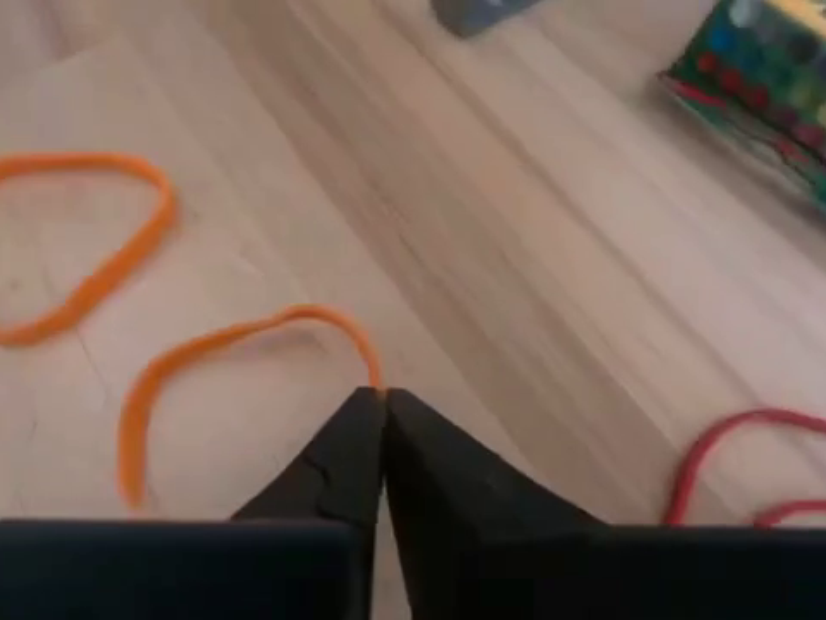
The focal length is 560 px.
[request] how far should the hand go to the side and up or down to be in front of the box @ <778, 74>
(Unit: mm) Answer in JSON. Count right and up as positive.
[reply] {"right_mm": 99, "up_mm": 63}
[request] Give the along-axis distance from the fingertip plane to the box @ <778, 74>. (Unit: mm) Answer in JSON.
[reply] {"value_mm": 53}
